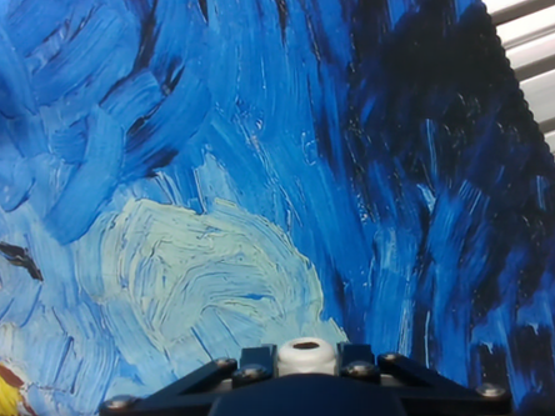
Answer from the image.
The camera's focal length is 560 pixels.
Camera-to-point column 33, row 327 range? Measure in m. 0.413 metres.
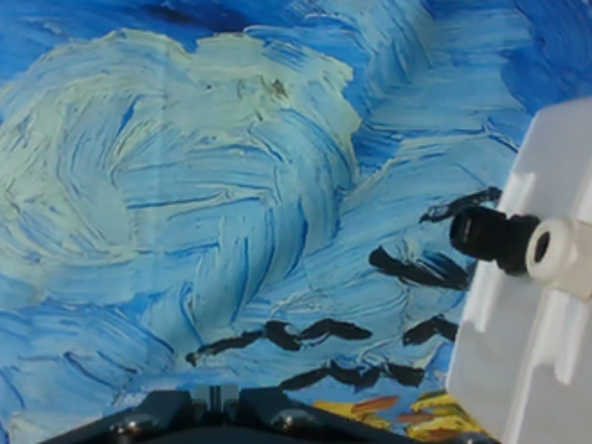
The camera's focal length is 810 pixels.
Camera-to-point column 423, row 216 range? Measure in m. 0.448 metres.
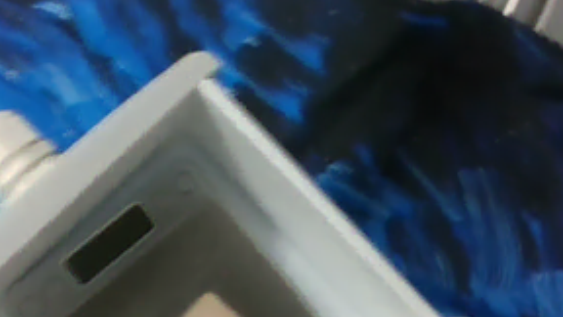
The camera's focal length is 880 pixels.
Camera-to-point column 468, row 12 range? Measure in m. 0.542 metres.
